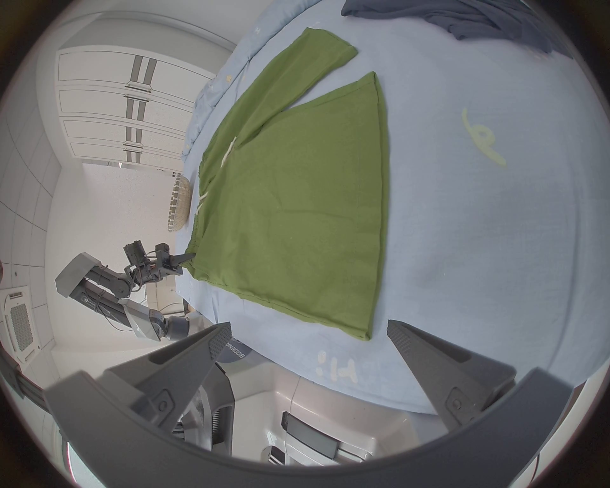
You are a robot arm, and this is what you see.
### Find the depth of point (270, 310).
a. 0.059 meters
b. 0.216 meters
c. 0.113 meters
b.

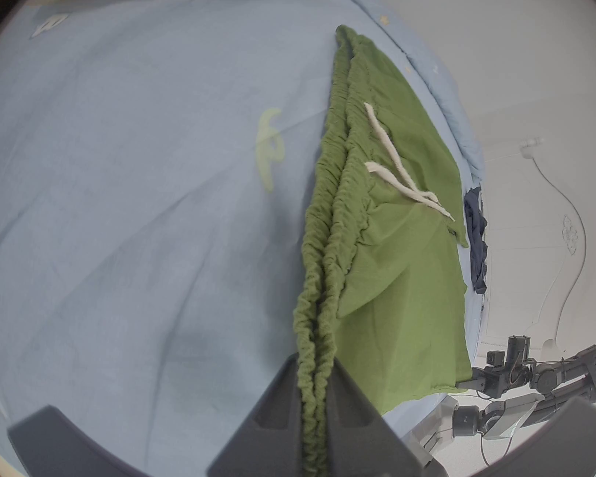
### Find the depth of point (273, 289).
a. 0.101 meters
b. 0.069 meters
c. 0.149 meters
a.

